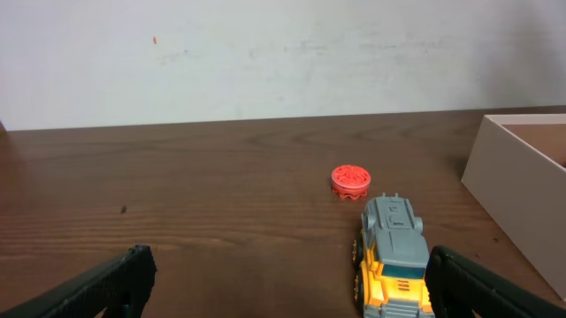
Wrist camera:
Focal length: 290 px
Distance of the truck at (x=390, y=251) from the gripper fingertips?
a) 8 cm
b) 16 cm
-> b
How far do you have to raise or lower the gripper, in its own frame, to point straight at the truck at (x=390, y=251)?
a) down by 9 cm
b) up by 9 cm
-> a
